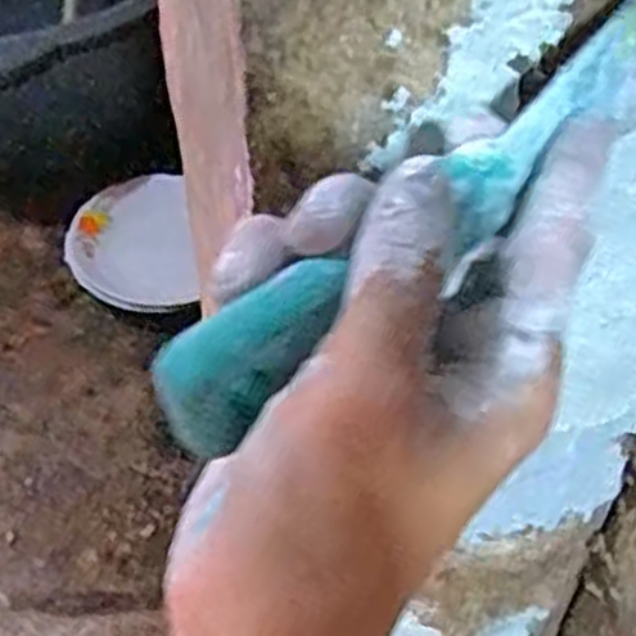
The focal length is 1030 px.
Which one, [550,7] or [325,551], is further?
[550,7]

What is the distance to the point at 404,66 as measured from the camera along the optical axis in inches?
11.03

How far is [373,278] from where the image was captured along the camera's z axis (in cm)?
20.3

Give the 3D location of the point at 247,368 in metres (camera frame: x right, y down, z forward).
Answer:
(-0.014, 0.010, 0.206)

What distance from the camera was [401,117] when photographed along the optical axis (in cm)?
29.1

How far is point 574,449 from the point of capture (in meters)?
0.475

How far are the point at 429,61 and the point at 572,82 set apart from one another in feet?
0.137

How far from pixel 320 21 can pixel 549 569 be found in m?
0.404

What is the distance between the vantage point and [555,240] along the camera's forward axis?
0.233 metres

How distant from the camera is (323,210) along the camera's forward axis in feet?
0.733

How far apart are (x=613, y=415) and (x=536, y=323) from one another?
258mm

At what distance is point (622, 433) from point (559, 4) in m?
0.250

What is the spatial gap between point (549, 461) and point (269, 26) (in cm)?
28.4

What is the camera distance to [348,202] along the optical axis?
0.225 meters

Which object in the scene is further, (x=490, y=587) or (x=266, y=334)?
(x=490, y=587)

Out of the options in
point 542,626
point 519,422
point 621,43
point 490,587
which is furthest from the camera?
point 542,626

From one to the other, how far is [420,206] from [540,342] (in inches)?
1.51

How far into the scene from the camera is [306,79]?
0.276 metres

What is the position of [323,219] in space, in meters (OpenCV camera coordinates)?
(0.001, -0.021, 0.222)

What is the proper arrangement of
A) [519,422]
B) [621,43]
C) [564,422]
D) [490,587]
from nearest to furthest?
1. [519,422]
2. [621,43]
3. [564,422]
4. [490,587]

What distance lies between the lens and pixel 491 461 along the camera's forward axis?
0.209m

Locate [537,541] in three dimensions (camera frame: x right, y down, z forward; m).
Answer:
(0.119, 0.121, 0.546)

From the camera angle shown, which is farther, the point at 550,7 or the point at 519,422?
the point at 550,7
